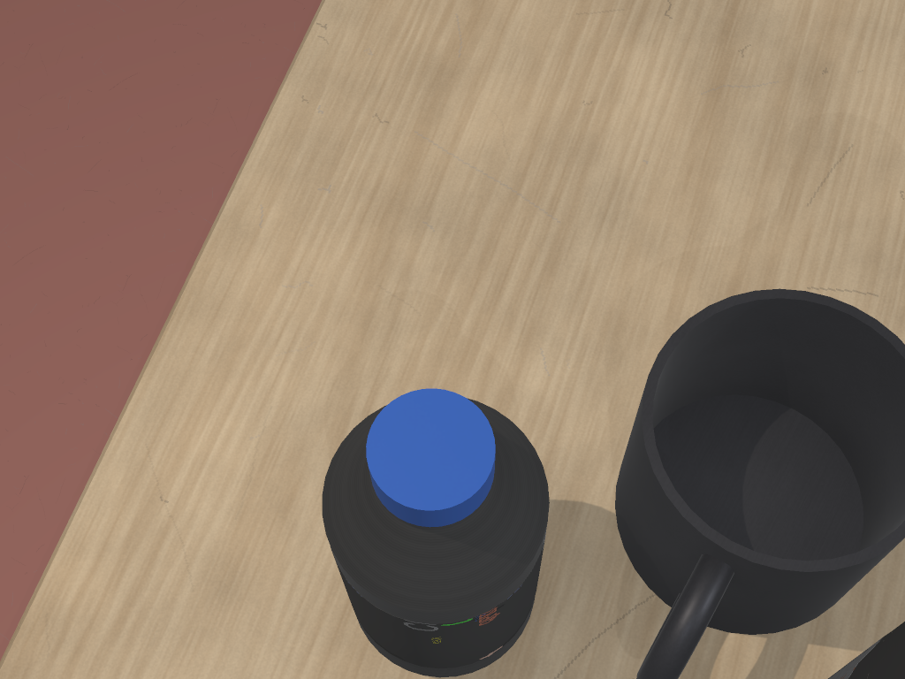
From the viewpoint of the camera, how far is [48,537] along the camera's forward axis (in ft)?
3.80

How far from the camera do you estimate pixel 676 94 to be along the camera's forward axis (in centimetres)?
49.6

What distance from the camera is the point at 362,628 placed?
1.330 feet

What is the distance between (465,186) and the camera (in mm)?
481

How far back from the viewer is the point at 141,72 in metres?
1.36

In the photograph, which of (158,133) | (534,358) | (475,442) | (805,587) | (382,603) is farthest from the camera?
(158,133)

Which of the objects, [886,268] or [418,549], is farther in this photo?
[886,268]

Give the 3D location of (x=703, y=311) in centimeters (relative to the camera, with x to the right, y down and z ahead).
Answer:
(7.1, -0.8, 37.4)

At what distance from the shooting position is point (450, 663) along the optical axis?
15.27 inches

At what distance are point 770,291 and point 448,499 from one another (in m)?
0.13

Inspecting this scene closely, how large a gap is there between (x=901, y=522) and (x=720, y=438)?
0.08 meters

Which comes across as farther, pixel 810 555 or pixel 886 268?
pixel 886 268

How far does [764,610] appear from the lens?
15.05 inches

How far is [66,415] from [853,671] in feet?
3.43

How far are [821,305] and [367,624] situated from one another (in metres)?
0.16

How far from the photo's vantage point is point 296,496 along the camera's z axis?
43.3 cm

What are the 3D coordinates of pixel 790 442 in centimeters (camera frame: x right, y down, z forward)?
(11.1, 3.4, 43.4)
